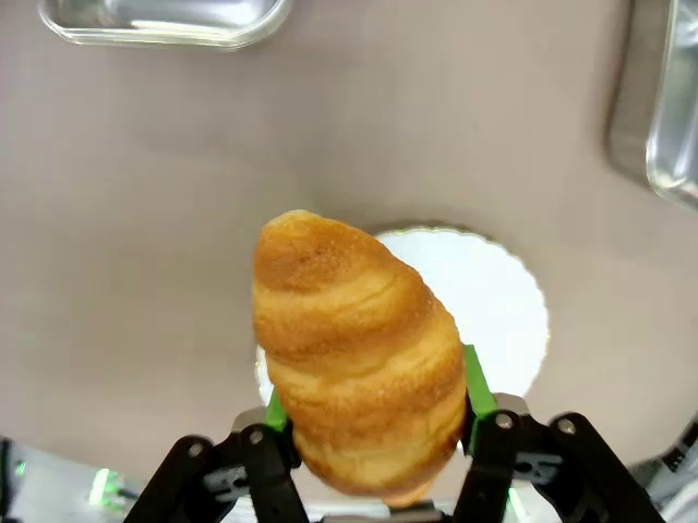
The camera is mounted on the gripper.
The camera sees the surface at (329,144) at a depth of 22 cm.
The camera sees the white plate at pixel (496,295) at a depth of 27 cm.
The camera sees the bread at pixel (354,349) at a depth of 9 cm.
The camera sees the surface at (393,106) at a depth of 22 cm.
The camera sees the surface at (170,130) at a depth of 20 cm.
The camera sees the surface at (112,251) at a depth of 23 cm.
